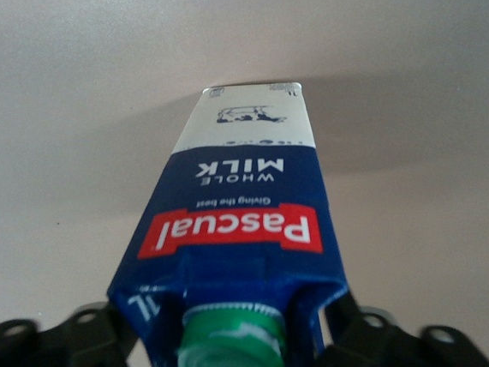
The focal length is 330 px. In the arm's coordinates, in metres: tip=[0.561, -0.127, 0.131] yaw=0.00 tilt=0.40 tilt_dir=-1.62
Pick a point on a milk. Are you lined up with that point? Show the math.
Milk: pixel (241, 213)
Going straight down, the gripper lands at: (250, 165)
Gap right in the picture ≈ 0.006 m (as if seen from straight overhead; perspective puts the point's pixel left of the landing spot)
Gap up in the picture ≈ 0.063 m (as if seen from straight overhead; perspective puts the point's pixel below the landing spot)
Picture right, in the arm's axes = (cos(yaw), sin(yaw)) = (cos(0.00), sin(0.00)) = (1.000, 0.000)
Picture up, in the arm's axes = (-sin(yaw), cos(yaw)) = (0.000, 1.000)
Move = gap right × picture right + gap up × picture up = 0.006 × (1.000, 0.000) + 0.063 × (0.000, 1.000) = (0.006, 0.063) m
Goal = tip + move = (0.561, -0.127) + (0.006, 0.063) = (0.567, -0.064) m
Length of the move = √(0.006² + 0.063²) = 0.063 m
Lined up (within 0.02 m)? 0.063 ≥ 0.02, so no
